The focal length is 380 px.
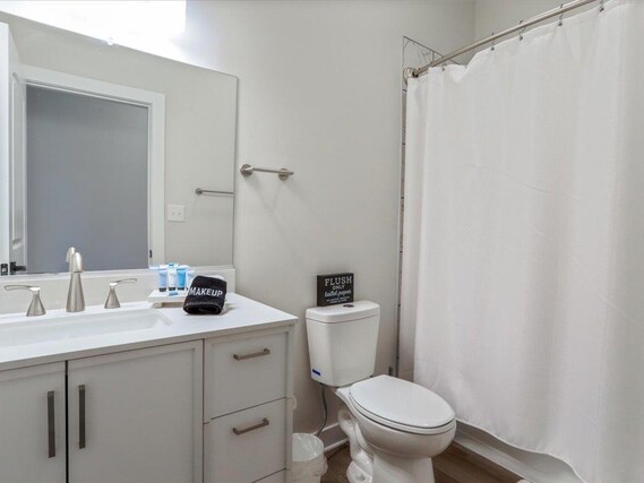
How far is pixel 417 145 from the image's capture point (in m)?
2.02

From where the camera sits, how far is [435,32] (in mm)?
2245

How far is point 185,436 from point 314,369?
81cm

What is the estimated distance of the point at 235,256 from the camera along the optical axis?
1.62 m

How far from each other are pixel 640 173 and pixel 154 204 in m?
1.72

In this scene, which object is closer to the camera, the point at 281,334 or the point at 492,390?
the point at 281,334

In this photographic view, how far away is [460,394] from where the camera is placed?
5.84 ft

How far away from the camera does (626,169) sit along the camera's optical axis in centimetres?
124

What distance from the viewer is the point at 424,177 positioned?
1926 millimetres

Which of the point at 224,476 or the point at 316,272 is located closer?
the point at 224,476

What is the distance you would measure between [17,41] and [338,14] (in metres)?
1.32

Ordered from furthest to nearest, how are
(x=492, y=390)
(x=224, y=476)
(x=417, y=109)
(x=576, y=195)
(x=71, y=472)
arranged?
(x=417, y=109)
(x=492, y=390)
(x=576, y=195)
(x=224, y=476)
(x=71, y=472)

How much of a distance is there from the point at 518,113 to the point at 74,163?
5.58ft

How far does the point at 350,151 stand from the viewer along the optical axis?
195 cm

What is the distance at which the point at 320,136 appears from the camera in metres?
1.85

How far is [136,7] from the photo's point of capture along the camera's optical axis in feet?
4.35

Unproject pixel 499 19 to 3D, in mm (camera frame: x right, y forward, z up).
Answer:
(1082, 2255, 1349)

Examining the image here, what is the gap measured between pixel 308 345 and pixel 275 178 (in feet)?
2.66

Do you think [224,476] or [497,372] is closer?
[224,476]

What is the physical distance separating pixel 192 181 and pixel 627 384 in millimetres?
1738

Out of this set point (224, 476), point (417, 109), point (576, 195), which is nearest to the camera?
point (224, 476)

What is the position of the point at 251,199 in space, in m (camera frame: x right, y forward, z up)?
(-0.30, 1.64, 0.18)

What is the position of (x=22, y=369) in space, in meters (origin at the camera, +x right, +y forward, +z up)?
(-0.65, 0.84, -0.28)
